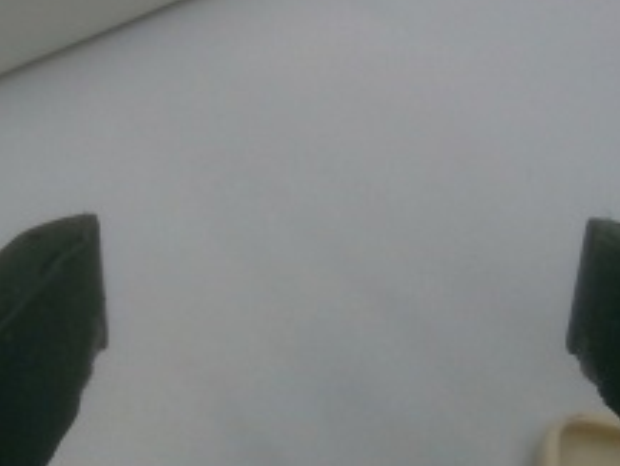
distance the surface at (381, 98) to the surface at (118, 404) ... 18.1 centimetres
depth to the surface at (118, 404) ... 20.1 centimetres
straight-line distance the surface at (141, 293) to the surface at (481, 413) ... 12.4 centimetres
camera-to-surface at (481, 413) distance ... 20.2 centimetres
